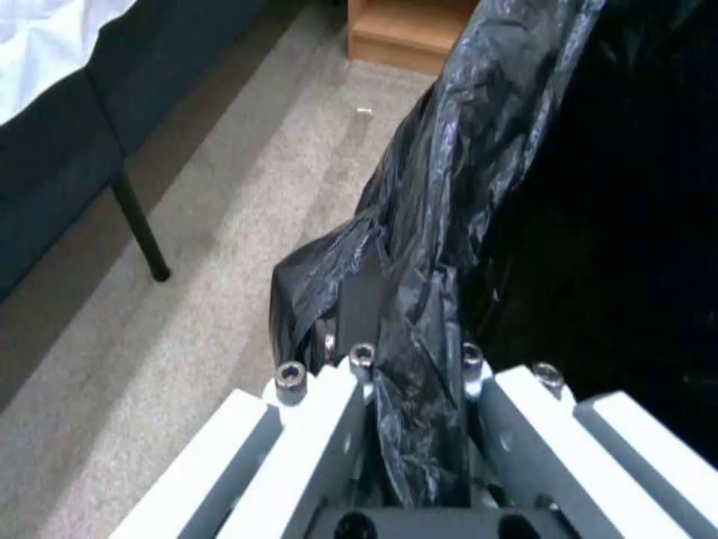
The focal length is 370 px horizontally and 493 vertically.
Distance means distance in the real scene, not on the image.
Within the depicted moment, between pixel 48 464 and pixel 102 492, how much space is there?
0.088 m

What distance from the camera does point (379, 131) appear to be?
88.1 cm

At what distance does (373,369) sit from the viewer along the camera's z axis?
0.097 metres

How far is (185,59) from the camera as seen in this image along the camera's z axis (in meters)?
0.587

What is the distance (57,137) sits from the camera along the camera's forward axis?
0.407m

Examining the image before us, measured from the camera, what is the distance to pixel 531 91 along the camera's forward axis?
11.9 centimetres

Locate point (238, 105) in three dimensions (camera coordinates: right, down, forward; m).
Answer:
(-0.305, -0.309, 0.923)

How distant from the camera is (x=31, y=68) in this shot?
1.063 feet

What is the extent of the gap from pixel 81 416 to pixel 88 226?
12.43 inches

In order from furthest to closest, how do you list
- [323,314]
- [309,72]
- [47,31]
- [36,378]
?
[309,72] > [36,378] > [47,31] > [323,314]

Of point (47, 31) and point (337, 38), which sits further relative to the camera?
point (337, 38)

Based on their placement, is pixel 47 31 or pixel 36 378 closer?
pixel 47 31

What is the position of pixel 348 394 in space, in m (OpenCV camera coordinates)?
(-0.003, 0.022, 0.084)

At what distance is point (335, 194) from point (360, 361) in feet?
2.233

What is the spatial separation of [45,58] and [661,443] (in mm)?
466

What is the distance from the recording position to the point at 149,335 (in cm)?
58.7

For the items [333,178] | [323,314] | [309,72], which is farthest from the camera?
[309,72]

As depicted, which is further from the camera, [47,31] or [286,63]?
[286,63]

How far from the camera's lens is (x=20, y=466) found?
1.582 feet

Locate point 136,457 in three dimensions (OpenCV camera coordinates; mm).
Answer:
(-302, 192, 491)

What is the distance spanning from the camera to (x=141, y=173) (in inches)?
30.96

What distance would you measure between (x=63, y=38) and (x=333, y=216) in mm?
454

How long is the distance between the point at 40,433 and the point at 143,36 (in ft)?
1.431
